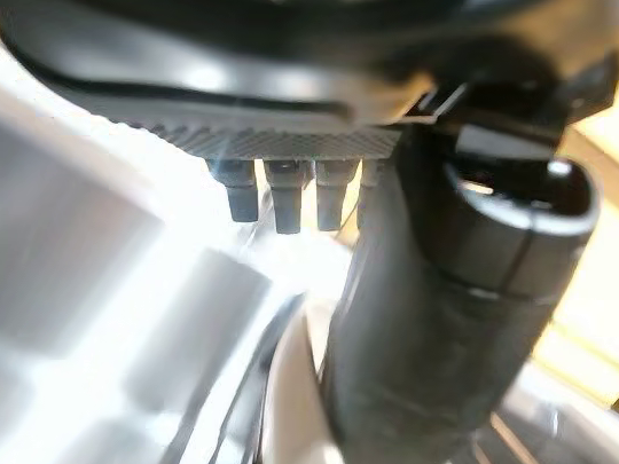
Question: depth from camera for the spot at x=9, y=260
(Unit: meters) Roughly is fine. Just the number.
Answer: 0.31

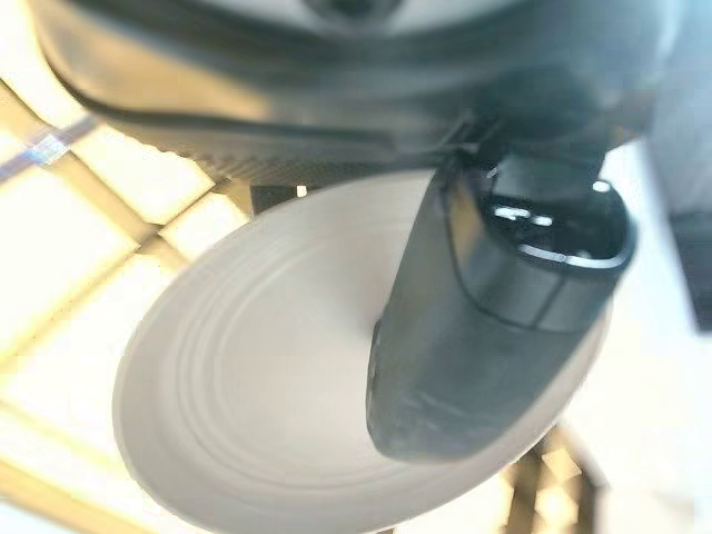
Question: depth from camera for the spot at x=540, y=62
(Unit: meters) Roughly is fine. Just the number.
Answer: 0.05

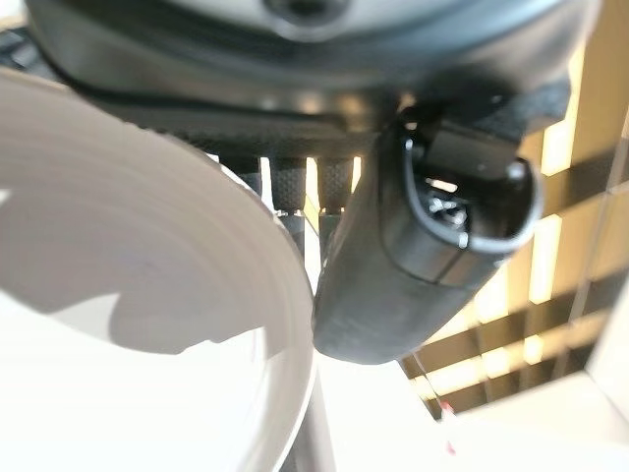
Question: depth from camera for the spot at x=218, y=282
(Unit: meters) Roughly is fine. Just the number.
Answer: 0.12

